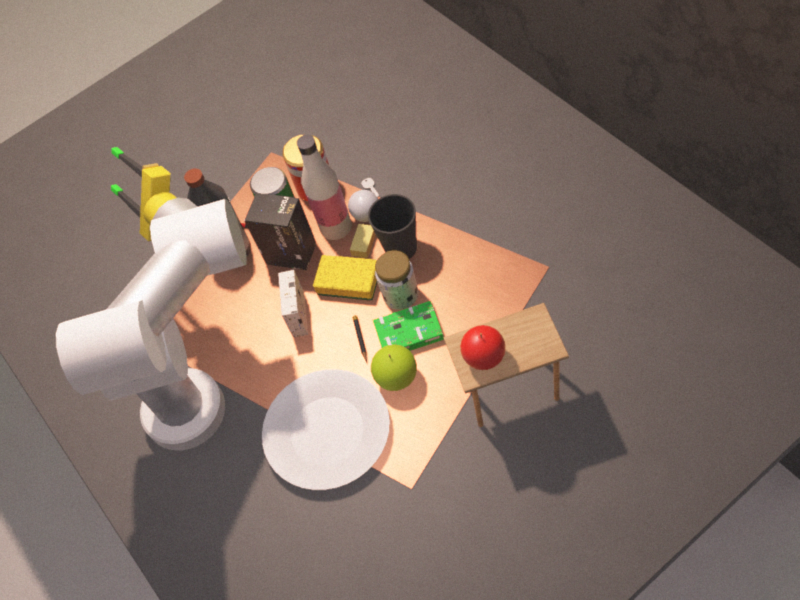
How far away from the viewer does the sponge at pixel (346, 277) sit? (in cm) 158cm
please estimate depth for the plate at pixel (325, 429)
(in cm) 146cm
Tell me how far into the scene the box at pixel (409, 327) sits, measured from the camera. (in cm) 152cm
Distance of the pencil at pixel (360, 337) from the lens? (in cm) 154cm
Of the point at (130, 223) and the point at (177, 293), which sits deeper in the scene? the point at (130, 223)
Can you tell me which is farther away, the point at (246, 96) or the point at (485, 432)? the point at (246, 96)
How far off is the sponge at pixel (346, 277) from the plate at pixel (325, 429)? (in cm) 27cm
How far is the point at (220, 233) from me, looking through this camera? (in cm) 132cm
